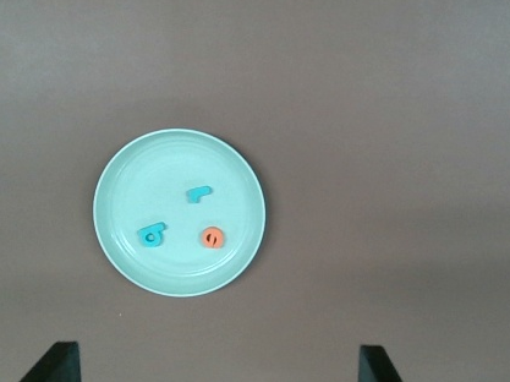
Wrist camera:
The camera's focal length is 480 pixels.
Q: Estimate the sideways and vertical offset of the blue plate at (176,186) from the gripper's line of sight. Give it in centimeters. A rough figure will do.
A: 8 centimetres to the left, then 1 centimetre up.
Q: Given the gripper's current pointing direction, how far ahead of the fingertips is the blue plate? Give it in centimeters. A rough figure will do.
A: 40 centimetres.
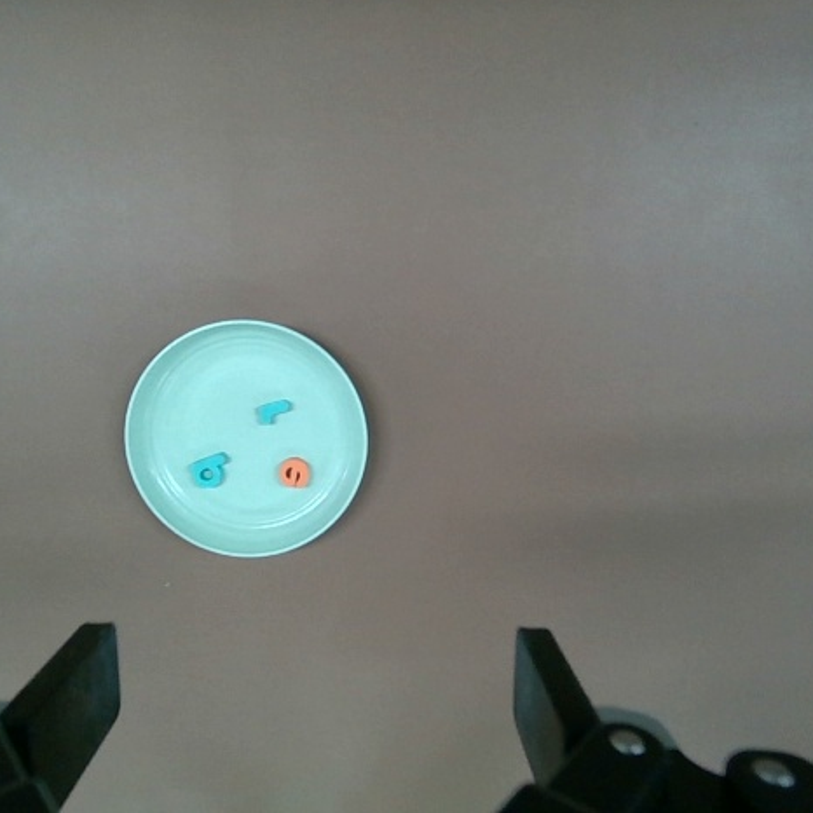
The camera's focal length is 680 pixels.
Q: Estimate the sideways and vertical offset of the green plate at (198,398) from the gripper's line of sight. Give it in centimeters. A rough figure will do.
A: 13 centimetres to the left, then 1 centimetre up.
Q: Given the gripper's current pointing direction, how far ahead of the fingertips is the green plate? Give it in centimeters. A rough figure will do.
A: 41 centimetres.
